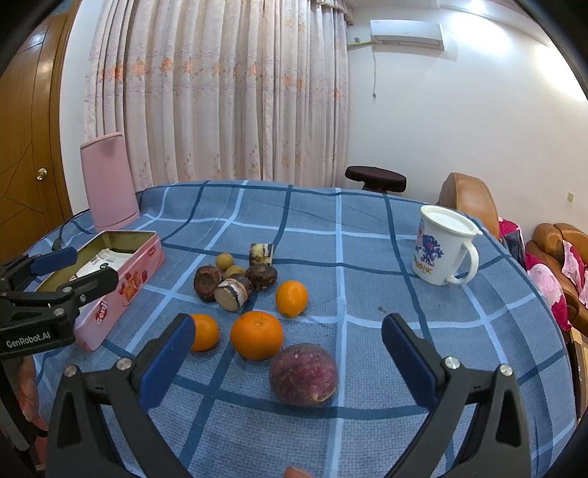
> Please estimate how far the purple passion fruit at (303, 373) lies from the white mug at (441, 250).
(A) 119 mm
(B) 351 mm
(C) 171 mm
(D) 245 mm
D
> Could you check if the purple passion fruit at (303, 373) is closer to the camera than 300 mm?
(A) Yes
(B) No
A
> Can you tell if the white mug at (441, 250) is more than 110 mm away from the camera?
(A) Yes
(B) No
A
